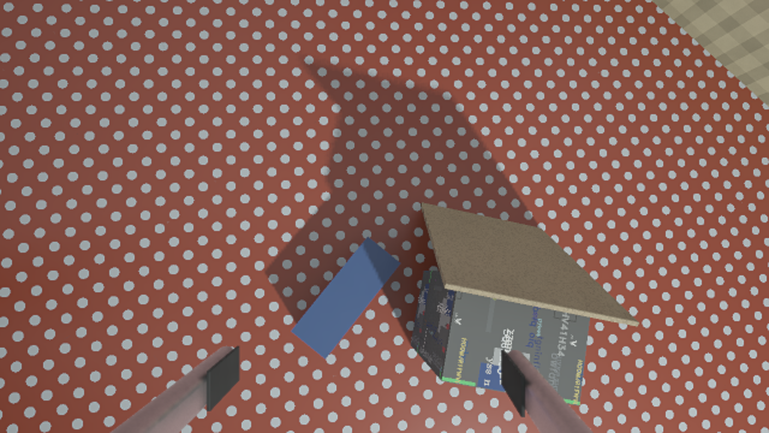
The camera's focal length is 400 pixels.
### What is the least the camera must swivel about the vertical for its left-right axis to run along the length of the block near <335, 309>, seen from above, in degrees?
51°.

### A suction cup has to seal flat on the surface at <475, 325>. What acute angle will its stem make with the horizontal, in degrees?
90°.

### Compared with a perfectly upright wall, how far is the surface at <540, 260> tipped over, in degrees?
27°.

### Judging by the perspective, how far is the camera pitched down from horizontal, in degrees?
81°.

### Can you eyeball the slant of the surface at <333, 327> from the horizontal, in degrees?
0°.

